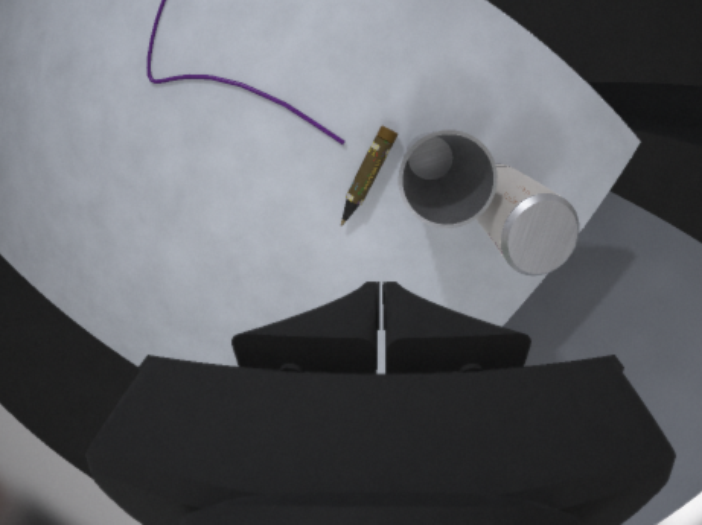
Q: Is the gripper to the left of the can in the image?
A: Yep.
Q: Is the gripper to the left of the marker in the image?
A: Nope.
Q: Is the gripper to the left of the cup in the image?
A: Yep.
